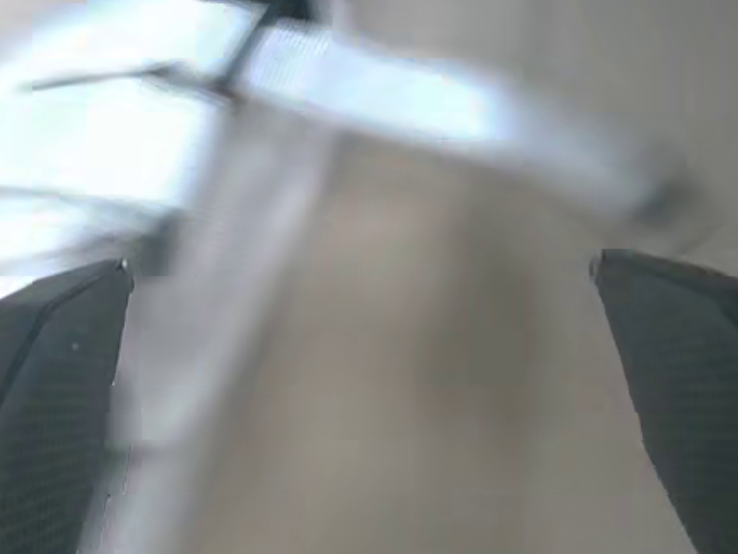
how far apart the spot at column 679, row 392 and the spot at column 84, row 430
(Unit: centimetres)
approx. 7.2 cm
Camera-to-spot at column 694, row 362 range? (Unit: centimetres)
approx. 8.1 cm
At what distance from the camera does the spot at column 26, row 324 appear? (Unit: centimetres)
approx. 6.8 cm
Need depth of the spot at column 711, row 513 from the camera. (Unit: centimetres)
approx. 7.9 cm
